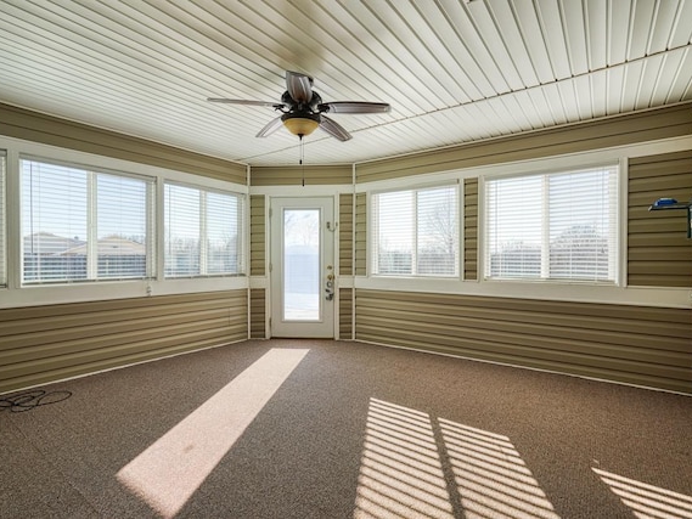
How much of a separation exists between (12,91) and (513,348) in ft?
17.9

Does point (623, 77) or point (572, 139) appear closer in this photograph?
point (623, 77)

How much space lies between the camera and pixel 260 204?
571 cm

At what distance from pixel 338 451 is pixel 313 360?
2.16 meters

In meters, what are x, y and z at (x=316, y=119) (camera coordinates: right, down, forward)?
(-0.23, -1.09, 2.97)

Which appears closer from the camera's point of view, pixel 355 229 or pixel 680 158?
pixel 680 158

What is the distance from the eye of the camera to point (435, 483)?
216 cm

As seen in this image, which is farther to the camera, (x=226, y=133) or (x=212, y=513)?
(x=226, y=133)

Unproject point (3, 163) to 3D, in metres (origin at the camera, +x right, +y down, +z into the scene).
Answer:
(-3.12, -0.87, 3.41)

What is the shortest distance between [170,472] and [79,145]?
342 centimetres

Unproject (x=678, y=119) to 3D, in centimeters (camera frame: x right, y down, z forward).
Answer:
(301, -127, 356)

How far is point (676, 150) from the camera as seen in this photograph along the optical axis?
140 inches

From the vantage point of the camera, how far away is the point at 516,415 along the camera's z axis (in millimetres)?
3066

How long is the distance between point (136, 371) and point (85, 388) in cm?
58

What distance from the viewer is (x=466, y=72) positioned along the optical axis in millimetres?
2996

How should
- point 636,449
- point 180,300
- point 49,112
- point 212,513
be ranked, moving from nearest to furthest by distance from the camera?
1. point 212,513
2. point 636,449
3. point 49,112
4. point 180,300

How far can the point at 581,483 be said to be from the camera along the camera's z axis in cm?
216

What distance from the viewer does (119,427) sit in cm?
276

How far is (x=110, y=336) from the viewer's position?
4179 millimetres

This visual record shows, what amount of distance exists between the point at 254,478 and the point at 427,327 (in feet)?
10.8

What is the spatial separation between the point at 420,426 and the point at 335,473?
2.91ft

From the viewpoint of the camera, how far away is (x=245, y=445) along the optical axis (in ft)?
8.27

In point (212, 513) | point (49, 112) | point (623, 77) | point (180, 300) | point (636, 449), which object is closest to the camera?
point (212, 513)
